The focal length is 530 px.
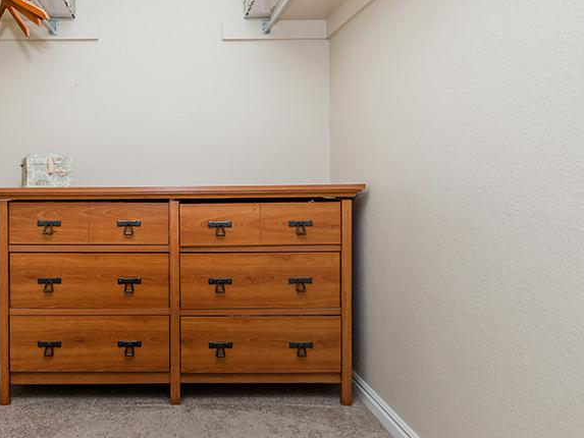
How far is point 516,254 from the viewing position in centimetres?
138

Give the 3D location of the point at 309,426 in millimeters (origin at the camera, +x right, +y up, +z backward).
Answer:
(40, -760, -2052)

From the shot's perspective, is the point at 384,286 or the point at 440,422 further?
the point at 384,286

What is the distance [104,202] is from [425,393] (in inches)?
51.7

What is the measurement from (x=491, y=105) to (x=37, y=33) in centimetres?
198

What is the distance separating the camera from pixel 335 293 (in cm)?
226

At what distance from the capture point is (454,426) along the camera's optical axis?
65.3 inches

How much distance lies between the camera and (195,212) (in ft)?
6.94

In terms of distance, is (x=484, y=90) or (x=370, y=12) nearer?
(x=484, y=90)

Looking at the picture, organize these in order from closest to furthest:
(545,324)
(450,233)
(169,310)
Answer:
(545,324), (450,233), (169,310)

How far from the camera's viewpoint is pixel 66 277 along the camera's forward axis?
1997 millimetres

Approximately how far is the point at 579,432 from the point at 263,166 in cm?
173

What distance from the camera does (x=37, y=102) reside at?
2347 mm

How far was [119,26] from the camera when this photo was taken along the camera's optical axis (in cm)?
242

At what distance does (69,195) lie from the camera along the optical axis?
1.96 m

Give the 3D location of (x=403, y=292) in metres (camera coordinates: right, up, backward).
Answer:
(0.36, -0.25, -1.99)

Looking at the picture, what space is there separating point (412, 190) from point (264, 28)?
117 cm

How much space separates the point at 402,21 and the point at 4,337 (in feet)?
6.22

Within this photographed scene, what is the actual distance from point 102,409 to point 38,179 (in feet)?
3.31

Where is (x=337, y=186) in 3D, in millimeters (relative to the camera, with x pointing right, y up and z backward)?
(157, 130, -2175)

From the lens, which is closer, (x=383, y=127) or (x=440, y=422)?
(x=440, y=422)

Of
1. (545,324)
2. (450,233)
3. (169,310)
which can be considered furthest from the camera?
(169,310)

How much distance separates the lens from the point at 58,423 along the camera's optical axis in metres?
1.87
